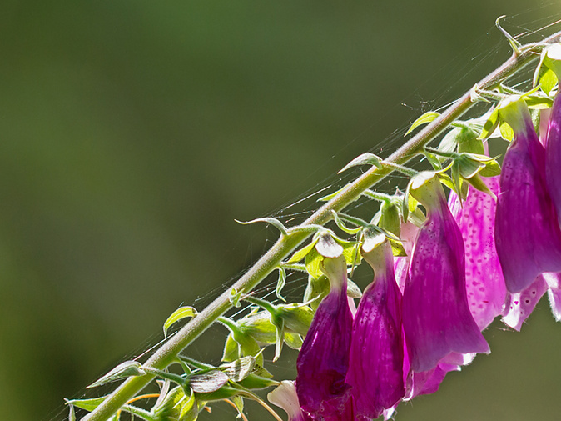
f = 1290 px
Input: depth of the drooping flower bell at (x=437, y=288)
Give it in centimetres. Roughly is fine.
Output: 33 centimetres.
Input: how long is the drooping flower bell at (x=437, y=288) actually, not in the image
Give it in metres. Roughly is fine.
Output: 0.05 metres.
